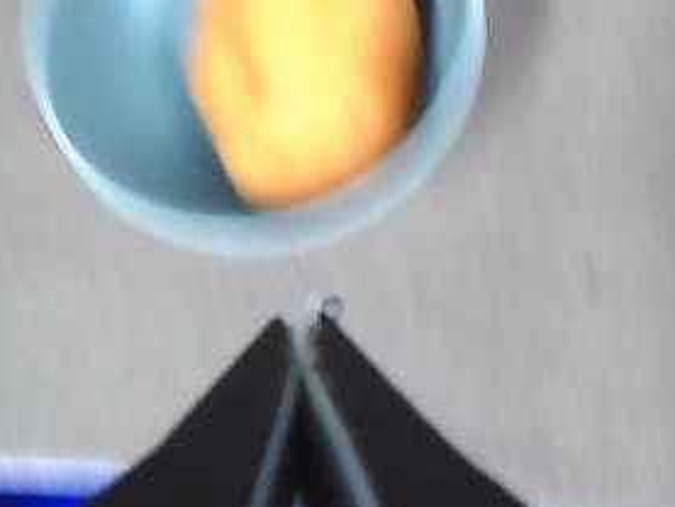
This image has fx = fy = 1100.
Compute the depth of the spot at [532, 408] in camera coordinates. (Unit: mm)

318 millimetres

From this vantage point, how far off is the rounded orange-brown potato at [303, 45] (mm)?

275 millimetres

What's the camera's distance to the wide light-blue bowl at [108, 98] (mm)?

307 millimetres

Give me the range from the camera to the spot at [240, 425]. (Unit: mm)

102 millimetres

